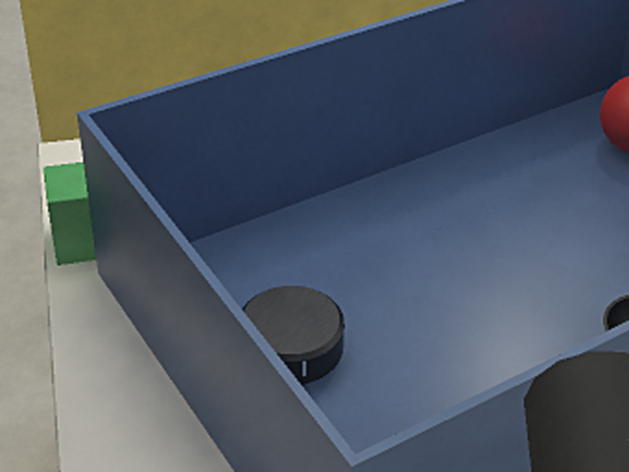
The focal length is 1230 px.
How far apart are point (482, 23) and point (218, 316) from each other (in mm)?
455

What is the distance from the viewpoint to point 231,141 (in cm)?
105.8

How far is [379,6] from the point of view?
1.56m

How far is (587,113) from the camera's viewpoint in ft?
4.15

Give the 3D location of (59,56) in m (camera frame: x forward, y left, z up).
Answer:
(1.516, 0.309, 0.220)

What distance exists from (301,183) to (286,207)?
2.7 centimetres

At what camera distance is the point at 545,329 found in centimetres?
102.6

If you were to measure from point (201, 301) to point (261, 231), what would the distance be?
0.898ft

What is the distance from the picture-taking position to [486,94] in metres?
1.20

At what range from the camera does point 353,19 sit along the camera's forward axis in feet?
5.14

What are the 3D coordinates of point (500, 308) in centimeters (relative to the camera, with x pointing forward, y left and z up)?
(104.4, -15.9, -6.2)

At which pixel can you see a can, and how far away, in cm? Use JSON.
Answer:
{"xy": [299, 329], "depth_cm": 97.5}

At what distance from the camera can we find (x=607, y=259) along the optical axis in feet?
3.59

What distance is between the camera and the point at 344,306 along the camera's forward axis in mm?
1044

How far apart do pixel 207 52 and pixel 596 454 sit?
1144 millimetres
